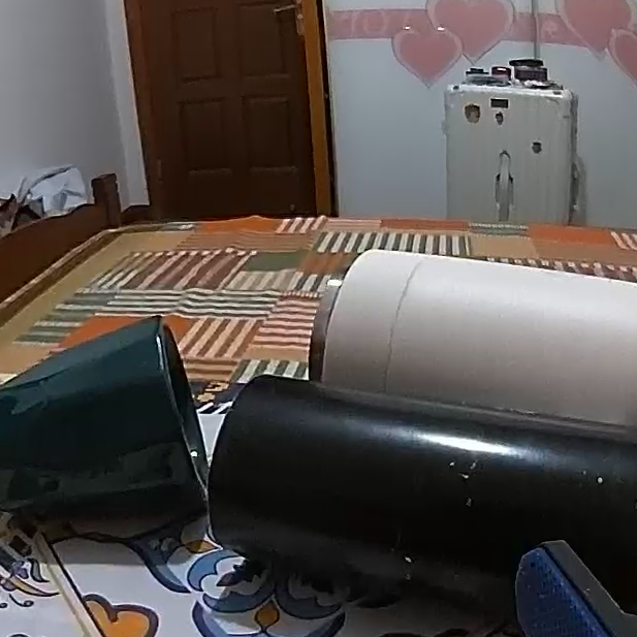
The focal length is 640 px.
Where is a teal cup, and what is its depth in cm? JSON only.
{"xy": [95, 430], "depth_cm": 21.7}
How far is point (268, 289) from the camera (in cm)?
99.0
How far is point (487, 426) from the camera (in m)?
0.167
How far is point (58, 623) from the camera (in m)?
0.198
